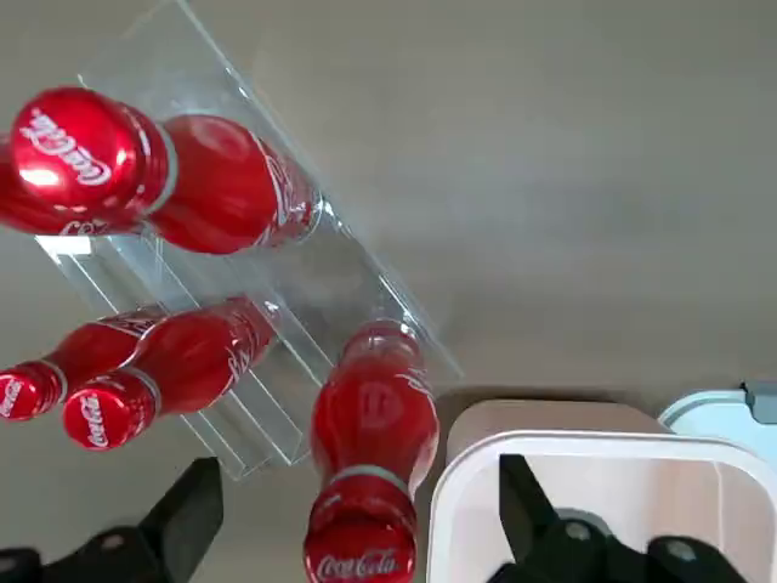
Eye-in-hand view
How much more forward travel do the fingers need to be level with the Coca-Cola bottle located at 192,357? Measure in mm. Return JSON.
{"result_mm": 72}
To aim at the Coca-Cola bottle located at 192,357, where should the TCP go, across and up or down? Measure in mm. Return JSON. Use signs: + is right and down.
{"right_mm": -87, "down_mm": -16}
